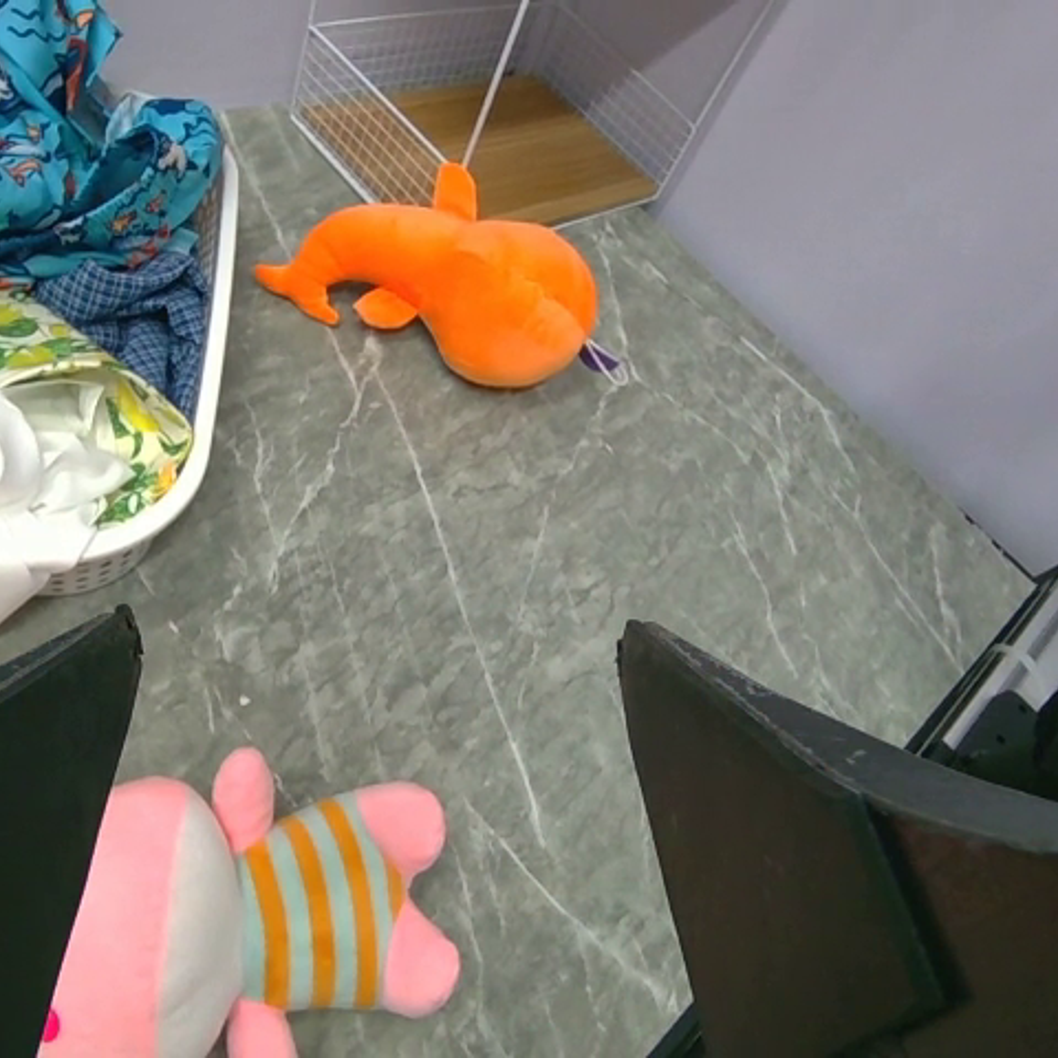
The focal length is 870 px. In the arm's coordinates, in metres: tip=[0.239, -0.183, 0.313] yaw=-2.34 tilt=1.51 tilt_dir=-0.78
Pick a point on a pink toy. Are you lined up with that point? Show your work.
Pink toy: pixel (221, 915)
Going straight down, the gripper lands at: (226, 915)
Gap right in the image ≈ -0.001 m
Gap up in the image ≈ 0.000 m
Image right, in the arm's axes = (cos(yaw), sin(yaw)) = (cos(-2.34), sin(-2.34)) = (-0.696, -0.718)
Image up, in the arm's axes = (-sin(yaw), cos(yaw)) = (0.718, -0.696)
Move = gap right × image right + gap up × image up = -0.001 × (-0.696, -0.718) + 0.000 × (0.718, -0.696) = (0.001, 0.001) m
New position = tip + move = (0.239, -0.183) + (0.001, 0.001) = (0.240, -0.182) m
Length of the move = √(0.001² + 0.001²) = 0.001 m
Lined up (within 0.02 m)? 0.001 < 0.02, so yes
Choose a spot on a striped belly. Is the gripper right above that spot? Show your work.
Striped belly: pixel (322, 898)
Going straight down, the gripper lands at: (226, 915)
Gap right in the image ≈ 0.038 m
Gap up in the image ≈ 0.012 m
Image right, in the arm's axes = (cos(yaw), sin(yaw)) = (cos(-2.34), sin(-2.34)) = (-0.696, -0.718)
Image up, in the arm's axes = (-sin(yaw), cos(yaw)) = (0.718, -0.696)
Move = gap right × image right + gap up × image up = 0.038 × (-0.696, -0.718) + 0.012 × (0.718, -0.696) = (-0.018, -0.036) m
New position = tip + move = (0.239, -0.183) + (-0.018, -0.036) = (0.221, -0.219) m
Length of the move = √((-0.018)² + (-0.036)²) = 0.040 m
Lined up (within 0.02 m)? 0.040 ≥ 0.02, so no
